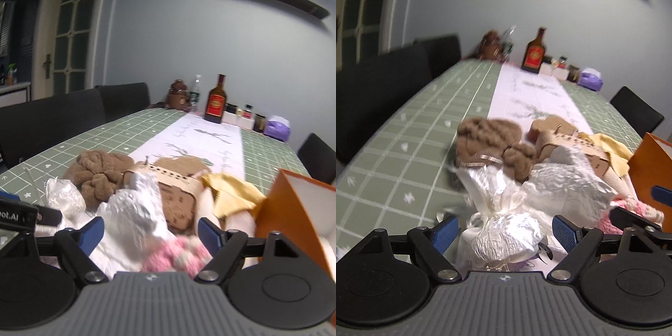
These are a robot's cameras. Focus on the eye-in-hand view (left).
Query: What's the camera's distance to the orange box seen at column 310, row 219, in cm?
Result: Somewhere near 16.5 centimeters.
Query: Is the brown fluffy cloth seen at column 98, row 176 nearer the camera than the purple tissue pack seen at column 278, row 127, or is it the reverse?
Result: The brown fluffy cloth is closest.
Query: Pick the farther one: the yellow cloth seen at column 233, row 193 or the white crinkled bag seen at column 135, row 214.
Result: Farther: the yellow cloth
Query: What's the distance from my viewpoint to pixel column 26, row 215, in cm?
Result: It's 10.5 centimeters away.
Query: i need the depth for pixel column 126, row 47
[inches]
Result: Roughly 42.8 inches.
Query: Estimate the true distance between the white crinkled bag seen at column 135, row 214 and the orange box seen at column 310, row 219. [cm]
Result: My estimate is 19.9 centimeters.
